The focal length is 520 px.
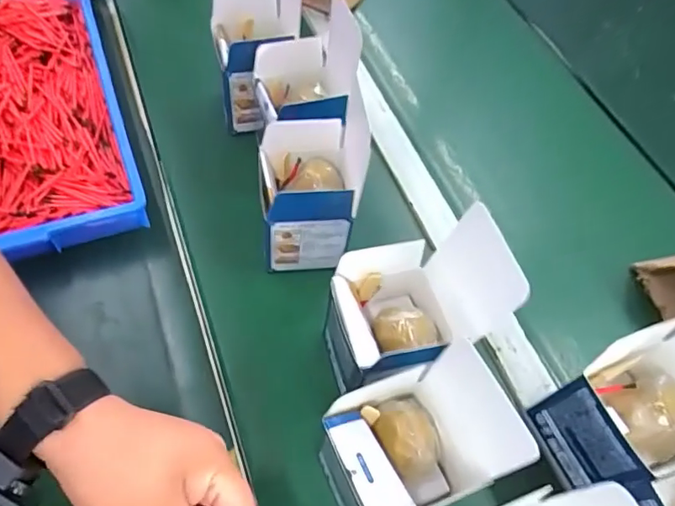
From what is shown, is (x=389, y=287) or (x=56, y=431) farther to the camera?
(x=389, y=287)

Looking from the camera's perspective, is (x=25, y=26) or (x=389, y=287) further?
(x=25, y=26)

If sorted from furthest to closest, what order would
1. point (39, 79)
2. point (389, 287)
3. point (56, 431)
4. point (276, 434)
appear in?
1. point (39, 79)
2. point (276, 434)
3. point (389, 287)
4. point (56, 431)

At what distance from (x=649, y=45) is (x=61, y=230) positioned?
782 millimetres

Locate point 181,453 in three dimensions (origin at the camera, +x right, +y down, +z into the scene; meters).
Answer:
(-0.087, 0.112, 0.279)

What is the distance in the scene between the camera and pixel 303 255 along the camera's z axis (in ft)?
1.732

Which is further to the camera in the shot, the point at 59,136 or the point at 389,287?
the point at 59,136

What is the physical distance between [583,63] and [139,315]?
68.1 cm

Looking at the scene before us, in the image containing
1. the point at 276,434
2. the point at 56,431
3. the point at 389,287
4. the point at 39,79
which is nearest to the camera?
the point at 56,431

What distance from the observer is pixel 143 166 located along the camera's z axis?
57.1 centimetres

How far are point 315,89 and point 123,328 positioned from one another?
0.313 meters

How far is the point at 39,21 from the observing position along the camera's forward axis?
0.646 metres

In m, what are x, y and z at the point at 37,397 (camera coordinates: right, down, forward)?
(-0.157, 0.076, 0.254)

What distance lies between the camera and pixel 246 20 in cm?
61.4

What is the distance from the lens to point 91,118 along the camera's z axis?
23.37 inches

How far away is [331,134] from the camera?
505 mm

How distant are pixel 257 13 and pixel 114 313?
1.264 feet

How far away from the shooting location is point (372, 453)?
359mm

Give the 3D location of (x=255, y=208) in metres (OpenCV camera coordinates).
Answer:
(-0.108, -0.057, 0.676)

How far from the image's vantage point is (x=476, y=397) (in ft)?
1.255

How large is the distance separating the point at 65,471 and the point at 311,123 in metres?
0.356

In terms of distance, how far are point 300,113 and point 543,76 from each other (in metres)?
0.473

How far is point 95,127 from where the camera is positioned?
590mm
